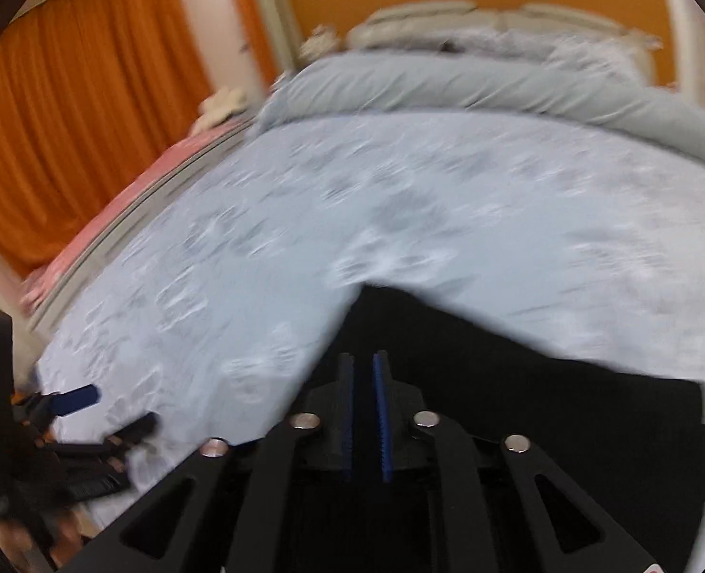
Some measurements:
For point [456, 157] versus the bedspread at [405, 197], the deeper object is point [456, 157].
Relative to the camera, the pants at [525, 398] sit at a depth of 159 mm.
The distance of point [432, 41] from the bedspread at [405, 197] is about 1015 mm.
The z-distance from the camera to point [432, 41] is 854 mm.
Judging by eye, point [362, 60] is 851 mm from the camera.
In camera coordinates, point [441, 400] has a depth of 178 mm.
Measured from the camera, point [531, 103] is 555 mm away.
Of point [471, 476] and point [226, 226], the shallower in depth is point [471, 476].
